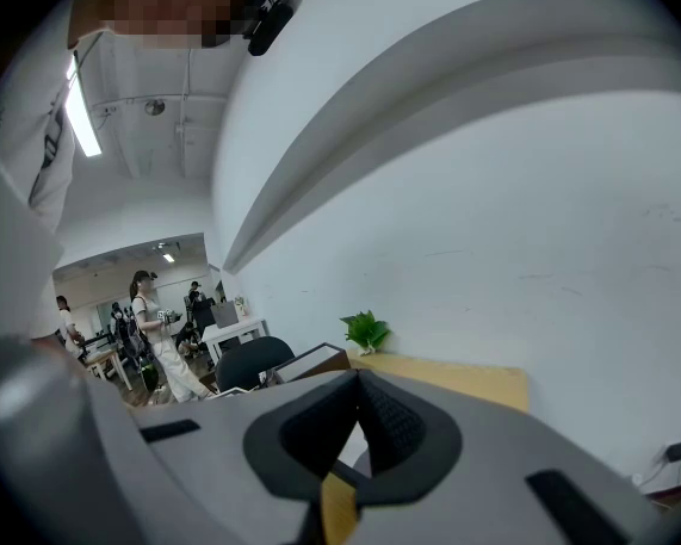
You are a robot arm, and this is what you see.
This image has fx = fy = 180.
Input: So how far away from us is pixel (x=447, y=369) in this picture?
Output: 406 mm
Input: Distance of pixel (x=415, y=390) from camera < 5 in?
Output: yep
